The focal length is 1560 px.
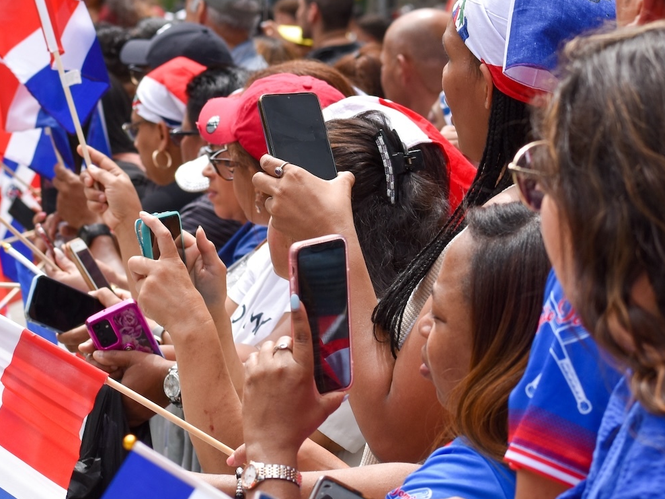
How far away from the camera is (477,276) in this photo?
98.0 inches

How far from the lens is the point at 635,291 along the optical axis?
69.7 inches

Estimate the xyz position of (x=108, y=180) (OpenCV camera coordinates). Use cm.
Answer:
(-65, -20, 450)

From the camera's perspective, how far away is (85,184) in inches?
205

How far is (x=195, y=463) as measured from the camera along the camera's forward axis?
13.0ft

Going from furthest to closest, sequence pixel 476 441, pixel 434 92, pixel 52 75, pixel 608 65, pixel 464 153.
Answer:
pixel 434 92 > pixel 52 75 > pixel 464 153 > pixel 476 441 > pixel 608 65

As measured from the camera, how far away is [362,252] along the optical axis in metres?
3.48

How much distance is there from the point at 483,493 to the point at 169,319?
92 cm

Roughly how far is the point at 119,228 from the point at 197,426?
144cm

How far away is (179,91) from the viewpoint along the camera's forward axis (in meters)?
5.49

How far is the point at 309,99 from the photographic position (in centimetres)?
341

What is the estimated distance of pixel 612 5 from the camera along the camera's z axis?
9.71 feet

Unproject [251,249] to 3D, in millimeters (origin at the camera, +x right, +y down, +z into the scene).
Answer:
(-240, -1, 4644)

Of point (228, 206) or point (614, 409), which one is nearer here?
point (614, 409)

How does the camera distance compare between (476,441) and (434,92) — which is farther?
(434,92)

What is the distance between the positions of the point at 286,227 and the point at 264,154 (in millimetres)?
578

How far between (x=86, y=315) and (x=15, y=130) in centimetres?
209

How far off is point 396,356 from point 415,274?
0.17 m

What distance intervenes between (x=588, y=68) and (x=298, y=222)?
1.40 m

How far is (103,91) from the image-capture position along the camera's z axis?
5.43m

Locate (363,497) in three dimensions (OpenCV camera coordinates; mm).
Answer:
(43, 344, 2195)

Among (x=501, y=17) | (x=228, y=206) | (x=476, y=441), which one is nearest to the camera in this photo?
(x=476, y=441)

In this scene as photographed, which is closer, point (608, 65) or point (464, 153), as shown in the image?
point (608, 65)
